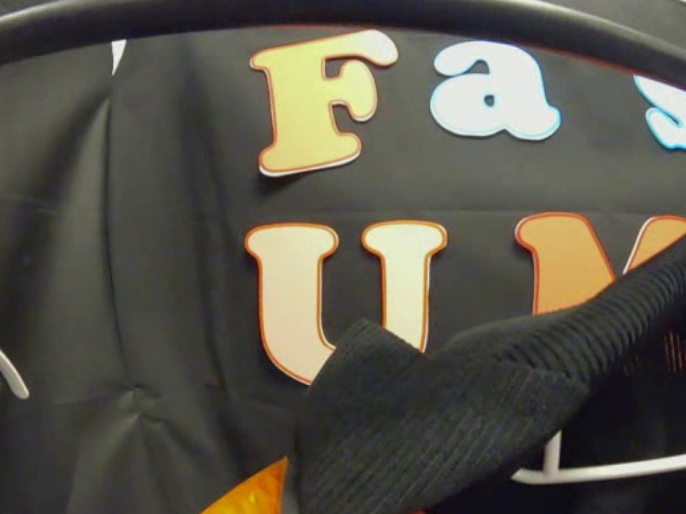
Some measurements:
Which one is deeper in the image, pixel 219,326 or pixel 41,374? -> pixel 219,326
Pixel 260,482 or pixel 430,127, which one's closer? -> pixel 260,482
Estimate the distance that separates pixel 276,348 and pixel 541,236. (in centimeters) -> about 52.3 cm
100 cm: is pixel 541,236 farther than that from the camera? True or false? -> false
How far apart are pixel 219,326 and pixel 41,374 in real space, point to point, in centimeters? -> about 37.0 cm
Can you tell how far pixel 91,108 is from the camera, in centimeters? -> about 81.8 cm
Please tell me the depth of pixel 276,348 as seen from the camera. (in centimeters) -> about 77.4 cm
